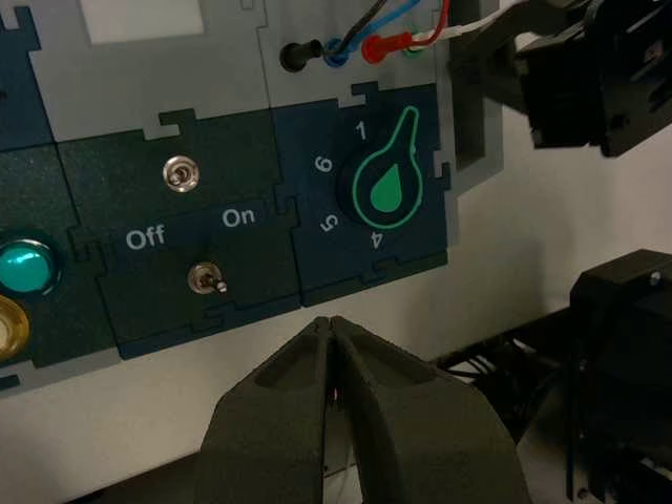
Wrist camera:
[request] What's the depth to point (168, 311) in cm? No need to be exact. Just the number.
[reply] 23
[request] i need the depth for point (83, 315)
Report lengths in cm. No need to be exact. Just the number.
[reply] 21
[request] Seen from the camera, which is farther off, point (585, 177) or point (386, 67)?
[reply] point (585, 177)
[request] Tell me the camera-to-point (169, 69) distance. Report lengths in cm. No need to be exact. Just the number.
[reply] 21
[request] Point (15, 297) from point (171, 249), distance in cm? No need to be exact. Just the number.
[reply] 7
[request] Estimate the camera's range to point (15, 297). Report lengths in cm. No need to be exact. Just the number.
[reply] 20
